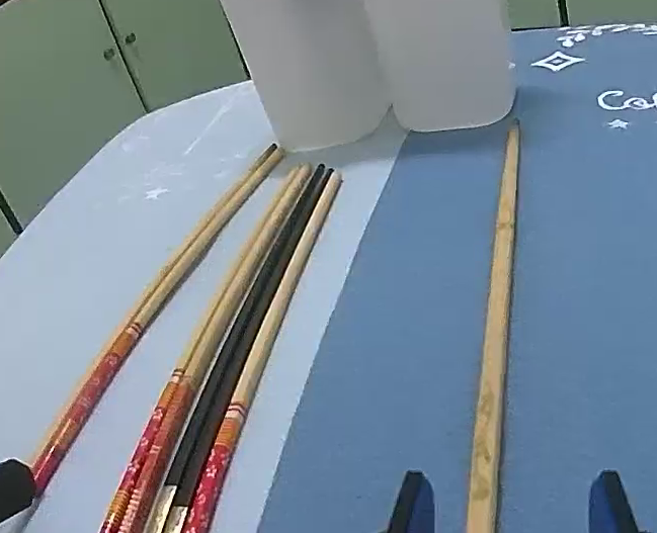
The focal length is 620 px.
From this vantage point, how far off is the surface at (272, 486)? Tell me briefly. Approximately 17.8 cm.
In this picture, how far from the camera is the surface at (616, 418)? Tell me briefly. 15.1 cm, roughly.
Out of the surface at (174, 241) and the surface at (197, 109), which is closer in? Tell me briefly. the surface at (174, 241)
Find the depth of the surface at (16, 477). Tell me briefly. About 20.3 cm from the camera.
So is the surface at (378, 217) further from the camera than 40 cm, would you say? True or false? False.
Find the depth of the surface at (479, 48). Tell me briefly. 29.2 cm from the camera.
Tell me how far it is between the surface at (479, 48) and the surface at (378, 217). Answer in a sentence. It comes to 10.3 cm.
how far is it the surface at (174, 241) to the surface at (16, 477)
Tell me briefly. Looks like 16.0 cm.
